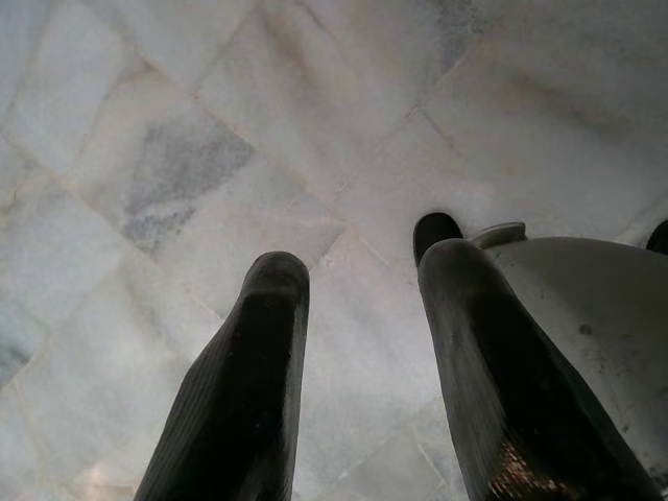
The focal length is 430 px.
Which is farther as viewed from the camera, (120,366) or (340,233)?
(120,366)

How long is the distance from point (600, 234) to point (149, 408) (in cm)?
74.8

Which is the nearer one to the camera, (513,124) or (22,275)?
(513,124)

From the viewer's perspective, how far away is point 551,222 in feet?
1.908

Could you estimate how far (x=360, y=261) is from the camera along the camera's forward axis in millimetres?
627

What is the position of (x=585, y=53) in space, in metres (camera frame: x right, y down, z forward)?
(0.329, -0.261, 0.562)

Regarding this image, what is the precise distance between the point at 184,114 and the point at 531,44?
1.687ft

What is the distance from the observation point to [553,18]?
0.563 m

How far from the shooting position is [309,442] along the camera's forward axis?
670 millimetres

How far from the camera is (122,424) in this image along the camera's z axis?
73.0 cm

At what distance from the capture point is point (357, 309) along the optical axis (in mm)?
636

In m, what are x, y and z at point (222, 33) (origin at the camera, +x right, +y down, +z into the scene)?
(-0.173, -0.326, 0.639)

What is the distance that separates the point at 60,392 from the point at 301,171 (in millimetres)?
582

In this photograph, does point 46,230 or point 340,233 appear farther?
point 46,230

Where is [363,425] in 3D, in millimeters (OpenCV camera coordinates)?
(41, 270, 653)

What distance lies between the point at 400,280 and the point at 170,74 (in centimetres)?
47.6

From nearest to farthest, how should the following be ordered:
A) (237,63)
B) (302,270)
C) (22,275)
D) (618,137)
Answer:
(302,270)
(618,137)
(237,63)
(22,275)

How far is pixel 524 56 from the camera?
0.573 metres

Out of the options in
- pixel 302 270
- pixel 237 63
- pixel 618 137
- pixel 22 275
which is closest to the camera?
pixel 302 270

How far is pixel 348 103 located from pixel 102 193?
0.419 m

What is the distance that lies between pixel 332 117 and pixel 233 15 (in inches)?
8.51

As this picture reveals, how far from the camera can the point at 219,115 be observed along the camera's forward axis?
65.0 centimetres

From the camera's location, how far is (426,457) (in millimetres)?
642
